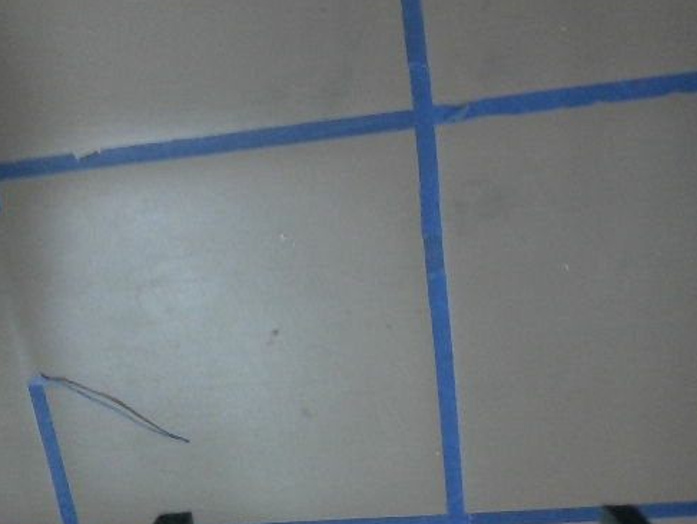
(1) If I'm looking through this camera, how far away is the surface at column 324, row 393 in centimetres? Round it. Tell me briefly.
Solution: 39 cm.
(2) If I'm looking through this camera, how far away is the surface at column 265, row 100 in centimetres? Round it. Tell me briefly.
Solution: 35 cm.
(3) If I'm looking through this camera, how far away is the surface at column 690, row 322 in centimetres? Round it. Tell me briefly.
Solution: 36 cm.
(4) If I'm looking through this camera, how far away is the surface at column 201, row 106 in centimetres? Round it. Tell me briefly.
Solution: 36 cm.
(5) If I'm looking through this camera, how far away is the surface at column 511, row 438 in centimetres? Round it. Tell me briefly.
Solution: 38 cm.
